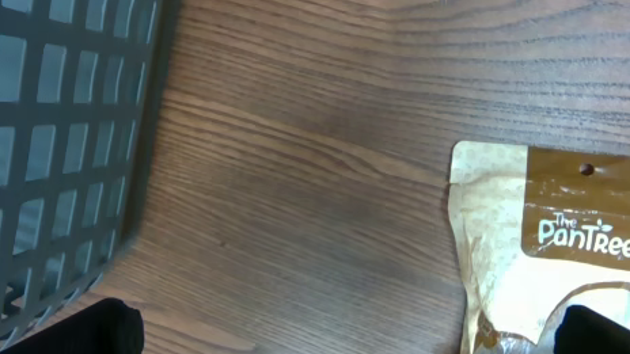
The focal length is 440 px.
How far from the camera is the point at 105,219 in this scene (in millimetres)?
278

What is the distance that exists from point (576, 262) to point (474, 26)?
0.151m

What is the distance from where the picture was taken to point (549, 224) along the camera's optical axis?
24.1 centimetres

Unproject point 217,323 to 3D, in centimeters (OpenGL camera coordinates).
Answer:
(-7.2, -11.0, -33.7)

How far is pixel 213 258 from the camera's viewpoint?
33.0 cm

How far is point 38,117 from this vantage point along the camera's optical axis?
0.659 feet

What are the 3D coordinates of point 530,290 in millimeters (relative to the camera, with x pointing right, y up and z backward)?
(122, -65, -243)

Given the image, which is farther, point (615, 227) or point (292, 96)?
point (292, 96)

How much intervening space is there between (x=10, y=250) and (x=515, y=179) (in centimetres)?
26.1

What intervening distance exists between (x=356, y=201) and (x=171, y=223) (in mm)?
141

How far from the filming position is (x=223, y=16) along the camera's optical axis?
30.4 cm

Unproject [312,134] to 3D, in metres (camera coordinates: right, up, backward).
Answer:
(-0.001, 0.028, -0.298)

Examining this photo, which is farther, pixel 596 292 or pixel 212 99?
pixel 212 99

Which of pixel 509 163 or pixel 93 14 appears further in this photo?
pixel 509 163

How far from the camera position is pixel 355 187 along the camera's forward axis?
0.295 metres

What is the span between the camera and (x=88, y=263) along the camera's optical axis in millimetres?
275

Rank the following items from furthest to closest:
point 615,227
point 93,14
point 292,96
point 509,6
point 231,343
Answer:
point 231,343 → point 292,96 → point 509,6 → point 615,227 → point 93,14

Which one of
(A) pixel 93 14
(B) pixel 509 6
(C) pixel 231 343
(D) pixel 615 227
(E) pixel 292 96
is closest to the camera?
(A) pixel 93 14

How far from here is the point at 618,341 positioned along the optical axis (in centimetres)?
7.3

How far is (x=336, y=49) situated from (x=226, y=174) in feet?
0.382

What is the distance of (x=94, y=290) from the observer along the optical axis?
0.361 m

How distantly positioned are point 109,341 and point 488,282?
0.213 m

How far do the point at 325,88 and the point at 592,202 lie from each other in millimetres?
176
